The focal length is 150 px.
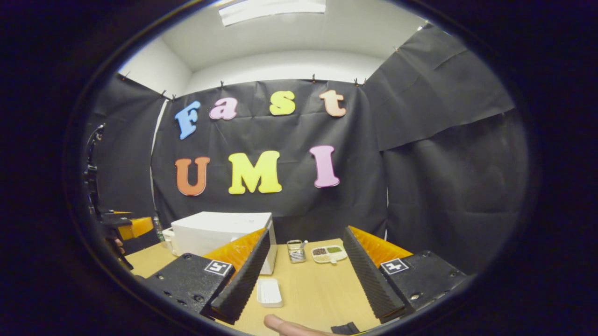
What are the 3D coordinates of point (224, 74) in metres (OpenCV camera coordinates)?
(-0.740, -1.079, 1.017)

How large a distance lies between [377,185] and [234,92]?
1399mm

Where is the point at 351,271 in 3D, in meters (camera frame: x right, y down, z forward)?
(0.206, 0.459, 0.444)

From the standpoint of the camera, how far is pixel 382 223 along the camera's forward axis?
2.896 ft

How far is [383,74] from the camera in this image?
74.1 cm

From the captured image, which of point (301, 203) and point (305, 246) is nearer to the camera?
point (305, 246)

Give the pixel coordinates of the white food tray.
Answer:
(269,292)

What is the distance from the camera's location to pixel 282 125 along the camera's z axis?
3.295 feet

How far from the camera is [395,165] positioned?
0.793 meters

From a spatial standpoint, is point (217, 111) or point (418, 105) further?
point (217, 111)

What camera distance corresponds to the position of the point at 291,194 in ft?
3.076

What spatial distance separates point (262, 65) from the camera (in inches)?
43.97

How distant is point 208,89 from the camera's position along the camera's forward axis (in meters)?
0.956

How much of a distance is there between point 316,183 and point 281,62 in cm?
140.5

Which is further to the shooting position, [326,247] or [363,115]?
[363,115]

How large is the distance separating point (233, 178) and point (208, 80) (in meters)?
1.129

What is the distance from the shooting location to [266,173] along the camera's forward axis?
3.136ft

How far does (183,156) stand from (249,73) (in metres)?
1.054
